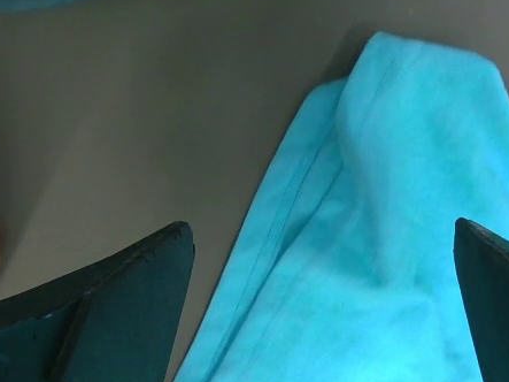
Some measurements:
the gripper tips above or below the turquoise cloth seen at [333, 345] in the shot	above
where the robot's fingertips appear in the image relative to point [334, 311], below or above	above
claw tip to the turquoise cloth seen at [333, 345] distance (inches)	3.3
